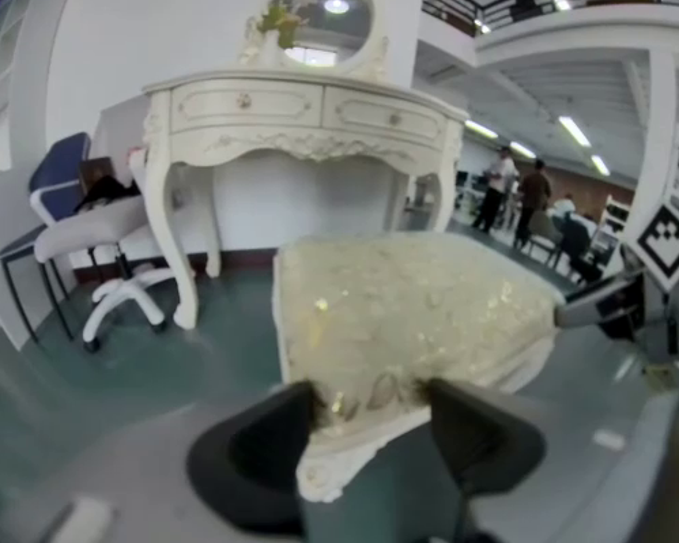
<question>how far is the cream dressing table @ column 300, row 117 from the point at column 357, row 200 in real life
In m, please. Round it. Use a full sentence.</question>
<answer>The point at column 357, row 200 and the cream dressing table @ column 300, row 117 sit about 0.59 metres from each other.</answer>
<question>Can you tell if the cream dressing table @ column 300, row 117 is closer to the camera than the point at column 494, row 142? Reply YES or NO.</question>
<answer>YES</answer>
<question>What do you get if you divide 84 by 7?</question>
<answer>Dividing 84 by 7 gives 12.</answer>
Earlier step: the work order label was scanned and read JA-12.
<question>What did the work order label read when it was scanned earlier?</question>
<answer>The work order label read JA-12.</answer>
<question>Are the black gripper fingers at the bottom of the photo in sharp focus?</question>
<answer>No, the gripper fingers look blurry.</answer>
<question>I'm wondering how far the point at column 176, row 331 is from the point at column 536, row 267. In m, please. Round it. Use a full sentence.</question>
<answer>The actual distance between the point at column 536, row 267 and the point at column 176, row 331 is close to 2.60 metres.</answer>
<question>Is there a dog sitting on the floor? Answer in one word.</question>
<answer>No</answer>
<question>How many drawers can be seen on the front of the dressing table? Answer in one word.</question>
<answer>Two</answer>
